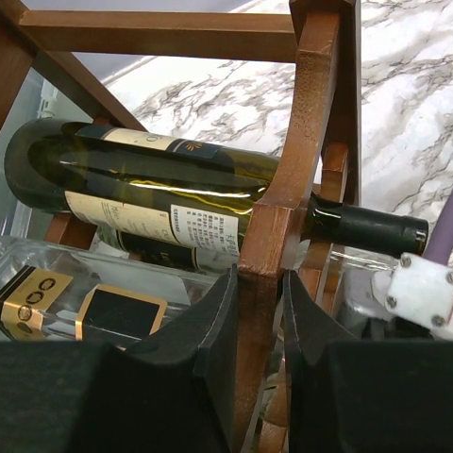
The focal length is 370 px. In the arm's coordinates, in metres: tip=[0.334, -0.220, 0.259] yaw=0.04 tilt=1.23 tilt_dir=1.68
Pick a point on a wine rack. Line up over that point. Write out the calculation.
Wine rack: pixel (316, 37)
Where the gripper would land: (263, 277)
Offset right in the picture ≈ 0.027 m
Offset up in the picture ≈ 0.099 m
Picture right, in the arm's axes = (cos(yaw), sin(yaw)) = (cos(0.04), sin(0.04)) = (0.999, 0.040)
Picture up, in the arm's axes = (-sin(yaw), cos(yaw)) = (-0.040, 0.999)
Move = offset right · picture right + offset up · picture up = 0.027 · (0.999, 0.040) + 0.099 · (-0.040, 0.999) = (0.023, 0.100) m
Goal = tip + move = (0.334, -0.220) + (0.023, 0.100) = (0.357, -0.120) m
Distance to move = √(0.023² + 0.100²) = 0.103 m
Already lined up (within 0.02 m)? 0.103 ≥ 0.02, so no
